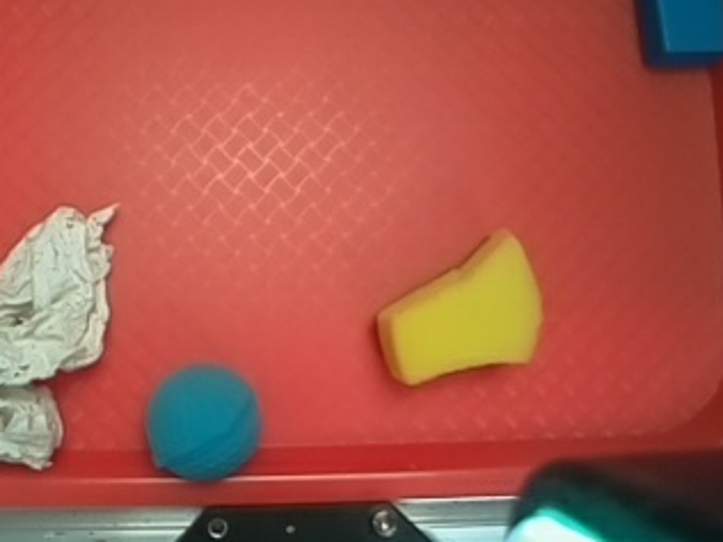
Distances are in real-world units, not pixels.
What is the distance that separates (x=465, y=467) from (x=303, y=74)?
0.527 feet

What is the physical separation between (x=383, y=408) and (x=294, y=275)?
60 mm

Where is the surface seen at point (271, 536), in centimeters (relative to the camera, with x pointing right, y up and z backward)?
(-3.0, -9.3, -25.8)

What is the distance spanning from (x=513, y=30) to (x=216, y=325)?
6.60 inches

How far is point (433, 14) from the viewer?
0.311 metres

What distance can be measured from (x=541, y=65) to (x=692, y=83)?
64mm

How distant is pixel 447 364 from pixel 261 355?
0.224 feet

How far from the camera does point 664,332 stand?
31.2cm

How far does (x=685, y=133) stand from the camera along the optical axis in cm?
32.4

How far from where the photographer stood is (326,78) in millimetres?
299

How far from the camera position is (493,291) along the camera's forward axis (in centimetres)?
28.8

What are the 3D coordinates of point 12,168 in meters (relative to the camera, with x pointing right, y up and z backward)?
(-0.131, 0.040, -0.272)

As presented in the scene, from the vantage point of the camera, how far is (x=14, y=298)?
0.262 meters

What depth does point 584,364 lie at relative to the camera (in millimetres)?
304

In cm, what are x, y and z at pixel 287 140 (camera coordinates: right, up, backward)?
(-2.8, 5.0, -29.3)

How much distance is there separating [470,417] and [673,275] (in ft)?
0.329

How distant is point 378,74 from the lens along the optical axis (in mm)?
303

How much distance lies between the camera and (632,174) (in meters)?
0.318
